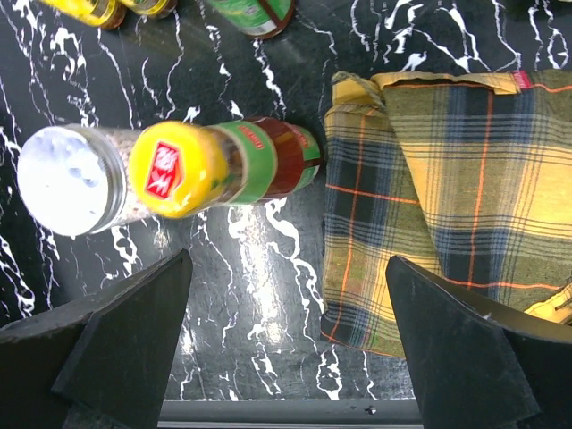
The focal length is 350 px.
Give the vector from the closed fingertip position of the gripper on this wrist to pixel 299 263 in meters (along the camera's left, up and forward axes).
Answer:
(-0.011, -0.021, 0.166)

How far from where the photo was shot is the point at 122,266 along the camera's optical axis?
362 millimetres

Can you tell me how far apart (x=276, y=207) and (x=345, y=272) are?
8.2cm

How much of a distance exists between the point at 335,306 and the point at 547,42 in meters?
0.24

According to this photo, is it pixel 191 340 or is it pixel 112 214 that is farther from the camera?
pixel 191 340

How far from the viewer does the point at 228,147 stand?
132 mm

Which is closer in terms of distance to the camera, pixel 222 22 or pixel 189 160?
pixel 189 160

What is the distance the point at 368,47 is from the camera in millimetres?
268

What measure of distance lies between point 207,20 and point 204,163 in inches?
9.30

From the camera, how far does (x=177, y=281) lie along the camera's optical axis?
132 mm

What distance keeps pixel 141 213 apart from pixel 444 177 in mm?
193

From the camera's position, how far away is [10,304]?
1.349 feet

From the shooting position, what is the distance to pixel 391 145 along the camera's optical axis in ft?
0.83

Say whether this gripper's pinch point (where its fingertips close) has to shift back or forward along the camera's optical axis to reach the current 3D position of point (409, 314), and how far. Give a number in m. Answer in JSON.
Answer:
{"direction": "back", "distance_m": 0.028}

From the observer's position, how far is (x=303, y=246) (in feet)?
1.02

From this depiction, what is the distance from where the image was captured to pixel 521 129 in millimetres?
213

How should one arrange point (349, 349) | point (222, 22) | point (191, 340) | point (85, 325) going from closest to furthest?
1. point (85, 325)
2. point (222, 22)
3. point (349, 349)
4. point (191, 340)

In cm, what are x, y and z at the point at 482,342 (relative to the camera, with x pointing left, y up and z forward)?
(-4.2, -2.7, 7.6)

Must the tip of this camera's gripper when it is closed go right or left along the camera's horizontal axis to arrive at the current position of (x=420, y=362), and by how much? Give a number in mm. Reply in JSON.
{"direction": "right", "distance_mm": 44}

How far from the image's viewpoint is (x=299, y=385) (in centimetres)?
34.0

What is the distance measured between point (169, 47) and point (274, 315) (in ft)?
0.85

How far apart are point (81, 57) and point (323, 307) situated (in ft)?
1.06

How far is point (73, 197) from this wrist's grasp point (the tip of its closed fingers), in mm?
116

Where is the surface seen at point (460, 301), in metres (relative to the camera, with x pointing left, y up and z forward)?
(-0.045, -0.022, 0.092)

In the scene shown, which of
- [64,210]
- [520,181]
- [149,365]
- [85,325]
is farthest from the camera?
[520,181]

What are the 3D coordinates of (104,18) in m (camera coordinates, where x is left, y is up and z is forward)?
(0.156, 0.169, 0.292)

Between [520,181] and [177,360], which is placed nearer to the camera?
[520,181]
